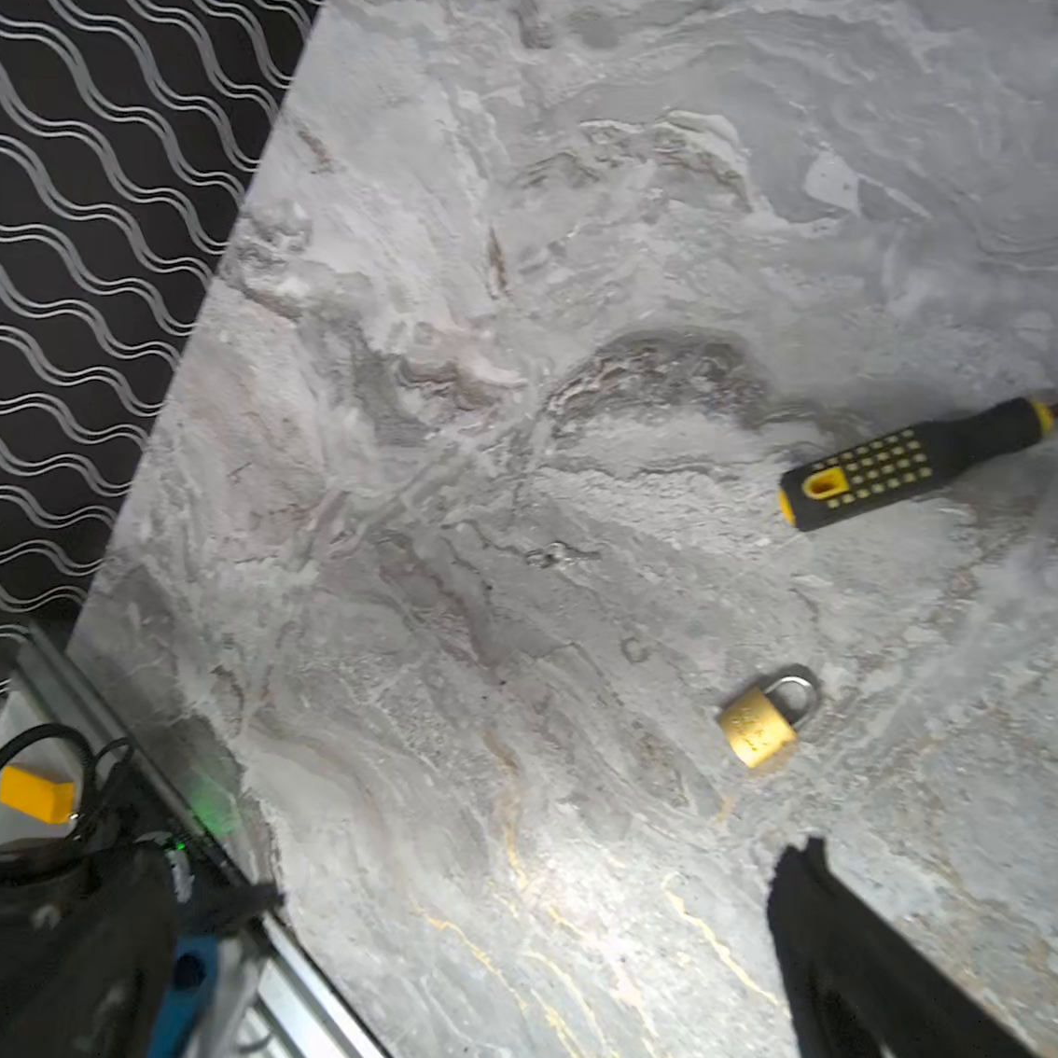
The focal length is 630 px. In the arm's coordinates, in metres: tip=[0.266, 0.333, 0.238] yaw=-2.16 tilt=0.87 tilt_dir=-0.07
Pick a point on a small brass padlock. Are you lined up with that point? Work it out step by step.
Small brass padlock: at (763, 718)
Spot straight below the gripper: (722, 767)
Gap right in the picture: about 0.021 m
Gap up in the picture: about 0.020 m
Picture right, in the arm's axes = (cos(yaw), sin(yaw)) = (cos(-2.16), sin(-2.16)) = (-0.556, -0.831)
Picture up, in the arm's axes = (-sin(yaw), cos(yaw)) = (0.831, -0.556)
Move = gap right * picture right + gap up * picture up = 0.021 * (-0.556, -0.831) + 0.020 * (0.831, -0.556) = (0.005, -0.029) m
New position = tip + move = (0.266, 0.333) + (0.005, -0.029) = (0.271, 0.304) m
Distance to move = sqrt(0.005^2 + (-0.029)^2) = 0.029 m
Lined up (within 0.02 m)? 0.029 >= 0.02, so no
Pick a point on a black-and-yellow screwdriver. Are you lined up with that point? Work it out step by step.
Black-and-yellow screwdriver: at (910, 462)
Spot straight below the gripper: (722, 767)
Gap right in the picture: about 0.086 m
Gap up in the picture: about 0.112 m
Picture right, in the arm's axes = (cos(yaw), sin(yaw)) = (cos(-2.16), sin(-2.16)) = (-0.556, -0.831)
Picture up, in the arm's axes = (-sin(yaw), cos(yaw)) = (0.831, -0.556)
Move = gap right * picture right + gap up * picture up = 0.086 * (-0.556, -0.831) + 0.112 * (0.831, -0.556) = (0.045, -0.134) m
New position = tip + move = (0.266, 0.333) + (0.045, -0.134) = (0.311, 0.199) m
Distance to move = sqrt(0.045^2 + (-0.134)^2) = 0.141 m
Lined up (within 0.02 m)? 0.141 >= 0.02, so no
